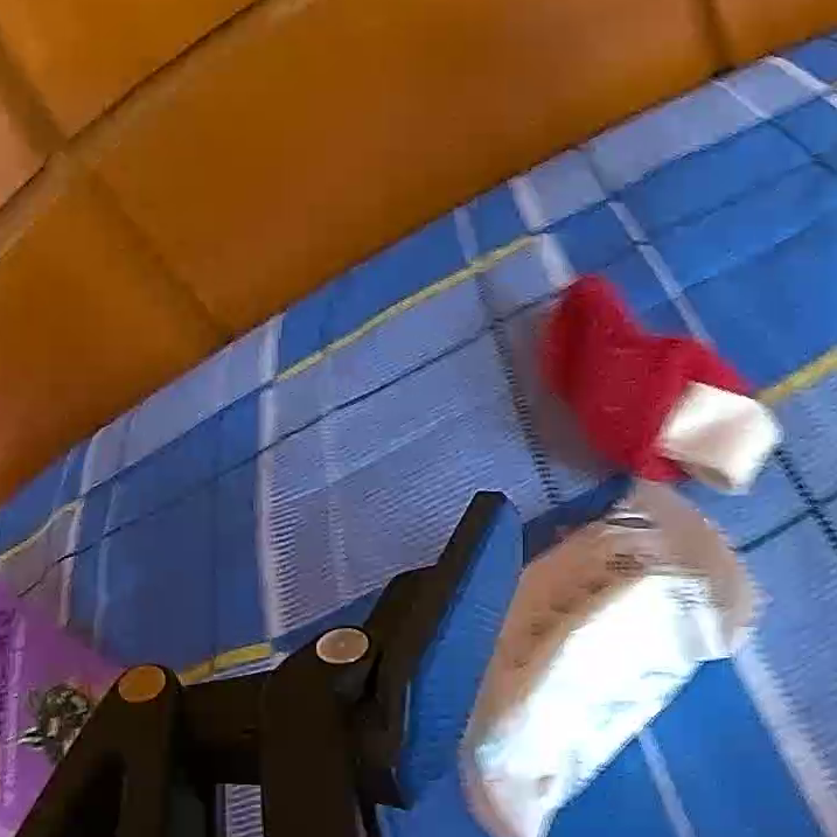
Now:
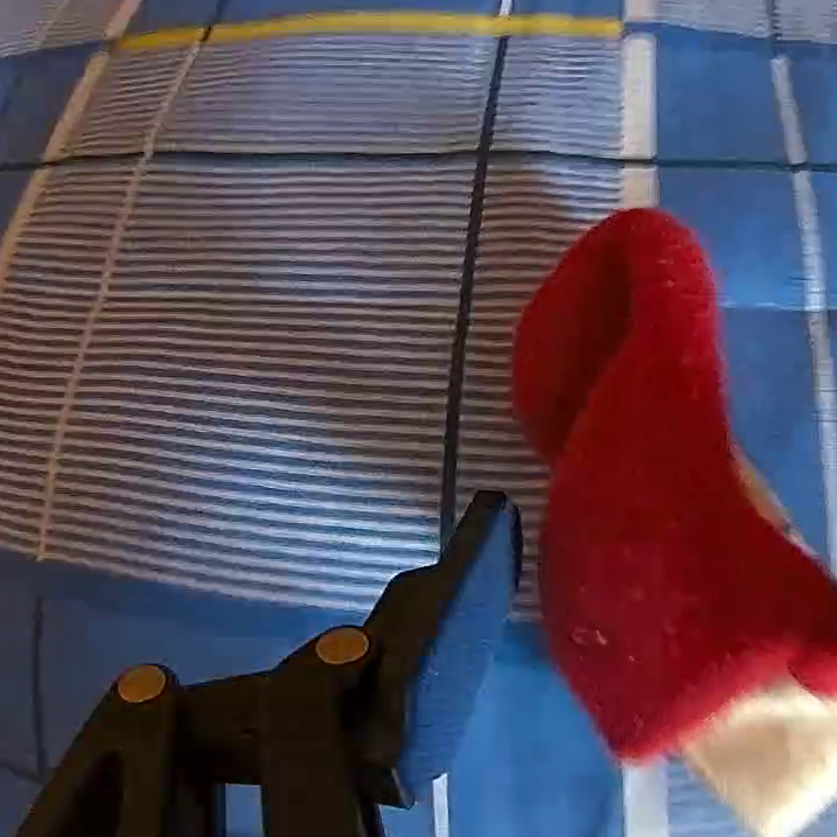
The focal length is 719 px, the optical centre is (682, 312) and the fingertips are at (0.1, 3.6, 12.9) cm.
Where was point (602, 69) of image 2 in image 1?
[530, 260]
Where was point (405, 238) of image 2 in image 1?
[475, 375]
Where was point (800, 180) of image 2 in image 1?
[645, 248]
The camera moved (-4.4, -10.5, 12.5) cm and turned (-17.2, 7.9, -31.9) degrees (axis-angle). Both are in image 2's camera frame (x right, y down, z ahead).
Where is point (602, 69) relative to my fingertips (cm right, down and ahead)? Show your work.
In image 1: (530, 260)
Lens distortion: small
With the camera's turn undone = (530, 260) rotated by (17.2, -7.9, 31.9) degrees = (530, -78)
Disparity in y = -78 − 69 = -147 px
Pixels from centre = -78 − 312 = -390 px
Depth = (focal length × move down − pixels from centre × move ahead) ÷ disparity = (719 × (-10.5) − (-390) × 12.5) ÷ (-147) = (-7549.5 − (-4875)) ÷ (-147) = -2674.5 ÷ (-147) = 18.2 cm
Right of the camera ≈ -2.1 cm
Down from the camera ≈ -6.4 cm
From the fingertips = (right, down, depth) − fingertips = (-2.1, -6.4, 18.2) − (0.1, 3.6, 12.9) = (-2.2, -10.0, 5.3) cm
Between the fingers? no
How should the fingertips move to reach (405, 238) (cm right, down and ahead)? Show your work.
In image 1: (475, 375)
Lens distortion: small
With the camera's turn undone = (475, 375) rotated by (17.2, -7.9, 31.9) degrees = (415, 4)
Disparity in y = 4 − 238 = -234 px
Pixels from centre = 4 − 312 = -308 px
Depth = (focal length × move down − pixels from centre × move ahead) ÷ disparity = (719 × (-10.5) − (-308) × 12.5) ÷ (-234) = (-7549.5 − (-3850)) ÷ (-234) = -3699.5 ÷ (-234) = 15.8 cm
Right of the camera ≈ -6.4 cm
Down from the camera ≈ -1.7 cm
From the fingertips = (right, down, depth) − fingertips = (-6.4, -1.7, 15.8) − (0.1, 3.6, 12.9) = (-6.5, -5.3, 2.9) cm
Between the fingers? no
